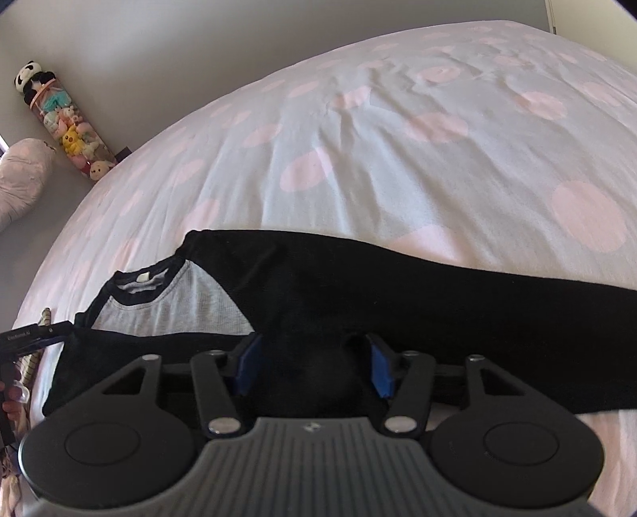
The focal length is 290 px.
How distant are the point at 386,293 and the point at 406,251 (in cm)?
3.9

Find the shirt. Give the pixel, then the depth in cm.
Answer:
(171, 309), 25.9 cm

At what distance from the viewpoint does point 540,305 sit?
0.135 m

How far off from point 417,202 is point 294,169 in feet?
0.519

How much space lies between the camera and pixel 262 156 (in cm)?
38.8

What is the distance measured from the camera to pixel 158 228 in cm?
38.2

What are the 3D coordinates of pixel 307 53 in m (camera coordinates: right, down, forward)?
(-0.053, -1.100, 1.334)

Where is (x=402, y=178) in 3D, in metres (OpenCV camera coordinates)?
(0.074, -0.071, 0.251)

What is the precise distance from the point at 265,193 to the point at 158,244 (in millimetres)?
162

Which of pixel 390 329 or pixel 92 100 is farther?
pixel 92 100

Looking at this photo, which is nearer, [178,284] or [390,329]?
[390,329]

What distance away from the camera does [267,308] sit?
0.212 meters

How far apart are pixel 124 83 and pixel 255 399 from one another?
80.90 inches

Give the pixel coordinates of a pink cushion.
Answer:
(22, 174)

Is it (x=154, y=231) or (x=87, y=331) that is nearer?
(x=87, y=331)

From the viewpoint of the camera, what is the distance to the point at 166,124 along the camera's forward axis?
5.325 ft

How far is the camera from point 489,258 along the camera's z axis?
17.4cm

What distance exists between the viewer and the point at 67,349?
0.938ft

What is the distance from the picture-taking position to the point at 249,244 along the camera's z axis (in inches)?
10.42
